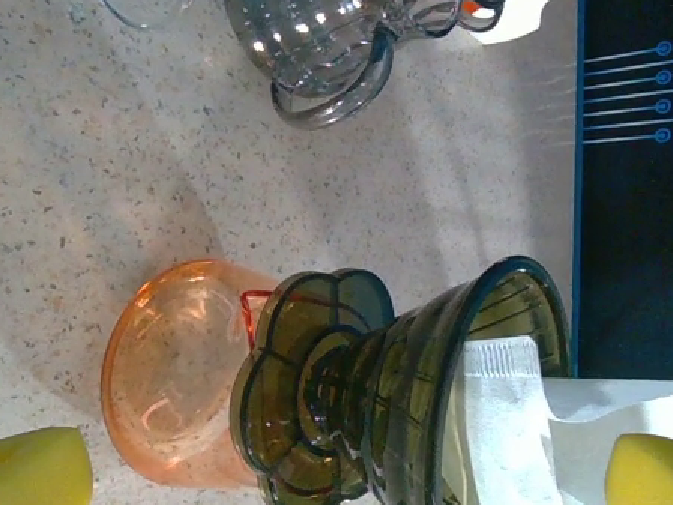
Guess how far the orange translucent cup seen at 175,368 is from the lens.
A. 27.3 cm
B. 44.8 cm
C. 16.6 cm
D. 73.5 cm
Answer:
A
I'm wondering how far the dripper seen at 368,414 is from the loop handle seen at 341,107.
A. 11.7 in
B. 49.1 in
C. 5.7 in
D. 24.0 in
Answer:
C
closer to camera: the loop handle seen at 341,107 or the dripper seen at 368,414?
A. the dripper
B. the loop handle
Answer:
A
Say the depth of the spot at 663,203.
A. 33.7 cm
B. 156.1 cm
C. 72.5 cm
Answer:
C
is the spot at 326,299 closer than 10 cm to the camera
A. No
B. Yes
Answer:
A
